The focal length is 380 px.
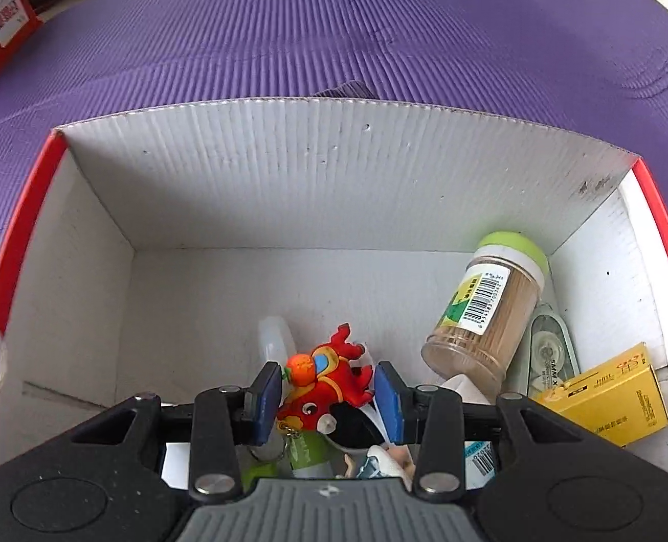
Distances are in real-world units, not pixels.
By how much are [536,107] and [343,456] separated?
381 millimetres

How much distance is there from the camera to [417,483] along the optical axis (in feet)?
0.197

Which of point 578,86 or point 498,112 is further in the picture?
point 578,86

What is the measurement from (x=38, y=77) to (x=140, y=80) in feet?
0.755

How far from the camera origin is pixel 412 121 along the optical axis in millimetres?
143

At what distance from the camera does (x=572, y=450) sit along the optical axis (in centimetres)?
6.1

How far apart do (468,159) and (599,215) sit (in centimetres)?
9.6

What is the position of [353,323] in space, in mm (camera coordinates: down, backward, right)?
(29, -211, 11)

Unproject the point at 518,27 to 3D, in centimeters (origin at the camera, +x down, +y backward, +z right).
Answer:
(-37.2, -44.6, 28.1)

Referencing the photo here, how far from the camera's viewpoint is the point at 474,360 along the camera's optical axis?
0.168 metres

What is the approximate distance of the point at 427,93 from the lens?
0.336m

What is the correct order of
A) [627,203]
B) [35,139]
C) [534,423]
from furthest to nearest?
[35,139] → [627,203] → [534,423]

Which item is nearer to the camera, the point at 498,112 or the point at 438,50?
the point at 498,112

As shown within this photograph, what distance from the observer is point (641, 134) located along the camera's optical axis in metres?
0.343

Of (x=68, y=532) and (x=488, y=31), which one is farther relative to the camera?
(x=488, y=31)

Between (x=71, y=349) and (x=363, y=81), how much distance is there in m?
0.332

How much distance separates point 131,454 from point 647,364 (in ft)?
0.563

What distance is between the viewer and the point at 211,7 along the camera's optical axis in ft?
1.441

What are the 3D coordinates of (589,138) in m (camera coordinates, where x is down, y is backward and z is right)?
(-0.062, -0.140, 0.118)

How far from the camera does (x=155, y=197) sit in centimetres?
17.4

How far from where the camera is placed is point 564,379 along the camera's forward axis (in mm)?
187

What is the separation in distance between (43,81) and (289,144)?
49.2 centimetres

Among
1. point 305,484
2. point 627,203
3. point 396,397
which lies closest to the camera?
point 305,484
